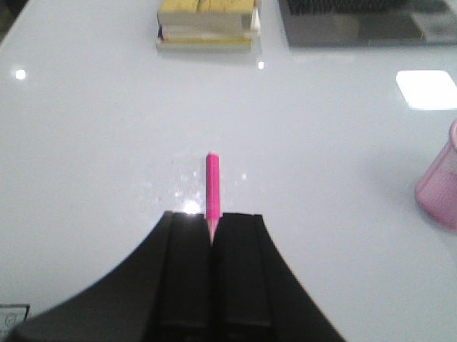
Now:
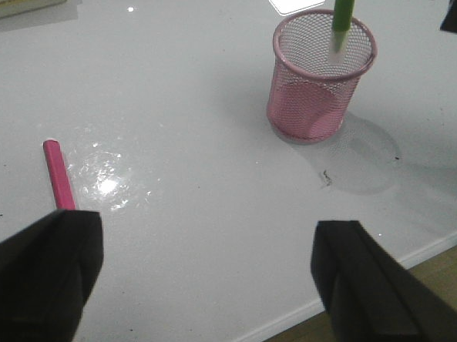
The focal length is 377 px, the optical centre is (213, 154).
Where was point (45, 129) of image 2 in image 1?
[210, 144]
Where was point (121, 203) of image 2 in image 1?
hidden
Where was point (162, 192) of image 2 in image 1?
[296, 228]
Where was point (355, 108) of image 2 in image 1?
out of view
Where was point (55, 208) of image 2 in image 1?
[204, 207]
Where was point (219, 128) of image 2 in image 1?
[362, 190]
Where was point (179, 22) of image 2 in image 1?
[343, 91]
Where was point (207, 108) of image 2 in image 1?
[354, 169]
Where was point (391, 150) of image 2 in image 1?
out of view
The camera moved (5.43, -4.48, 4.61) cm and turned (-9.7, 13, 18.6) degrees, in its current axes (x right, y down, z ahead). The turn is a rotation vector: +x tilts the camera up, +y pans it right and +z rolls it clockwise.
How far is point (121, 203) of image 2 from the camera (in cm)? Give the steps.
Match in image 1: hidden, so can't triangulate
Estimated depth ≈ 36.1 cm
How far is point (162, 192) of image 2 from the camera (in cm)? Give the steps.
Match in image 1: (296, 228)
Lens distortion: small
Corrected for the turn = (296, 228) rotated by (9.7, -13, -18.6) degrees = (218, 148)
Shift in x = 218 − 162 = 56 px
Pixels from centre = 218 − 213 = 5 px
Depth = (focal length × move right − pixels from centre × move ahead) / shift = (377 × 5.43 − 5 × 4.61) / 56 = (2047.11 − 23.05) / 56 = 2024.06 / 56 = 36.1 cm
